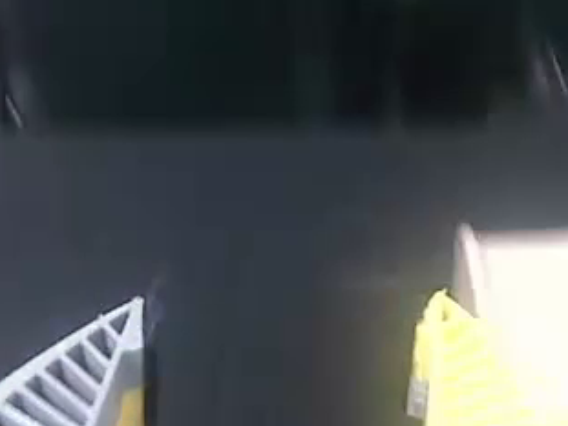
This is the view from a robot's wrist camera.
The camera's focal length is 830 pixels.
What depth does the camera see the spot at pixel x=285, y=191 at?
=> roughly 19.4 inches
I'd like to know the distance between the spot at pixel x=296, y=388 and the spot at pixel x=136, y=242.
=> roughly 5.5 inches
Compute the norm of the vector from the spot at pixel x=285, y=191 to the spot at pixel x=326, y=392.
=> roughly 5.8 inches
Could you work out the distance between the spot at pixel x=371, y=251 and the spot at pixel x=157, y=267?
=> roughly 4.6 inches
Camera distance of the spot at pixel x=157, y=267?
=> roughly 17.9 inches
